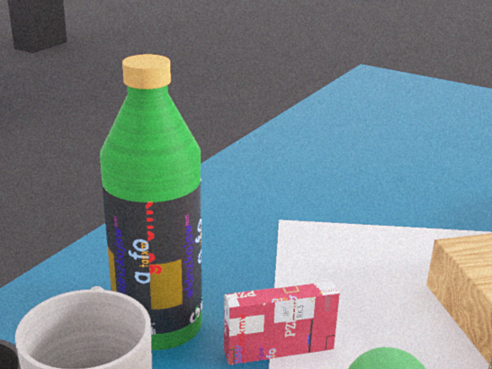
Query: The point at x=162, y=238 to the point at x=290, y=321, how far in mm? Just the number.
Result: 109
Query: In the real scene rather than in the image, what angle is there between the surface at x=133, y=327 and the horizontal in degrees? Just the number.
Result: 89
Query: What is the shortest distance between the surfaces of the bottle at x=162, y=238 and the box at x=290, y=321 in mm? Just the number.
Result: 28
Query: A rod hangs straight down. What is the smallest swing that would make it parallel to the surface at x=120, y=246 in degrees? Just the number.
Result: 0
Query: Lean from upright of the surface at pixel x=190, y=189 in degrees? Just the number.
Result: 1
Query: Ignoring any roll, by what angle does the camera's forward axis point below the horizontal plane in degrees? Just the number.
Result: 27
